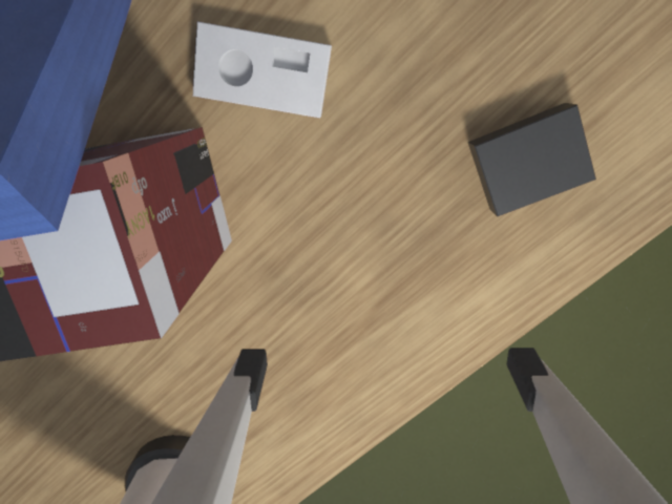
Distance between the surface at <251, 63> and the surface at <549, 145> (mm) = 201
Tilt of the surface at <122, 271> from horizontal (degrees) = 0
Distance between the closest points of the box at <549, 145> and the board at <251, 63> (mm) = 102
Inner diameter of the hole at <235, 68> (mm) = 22
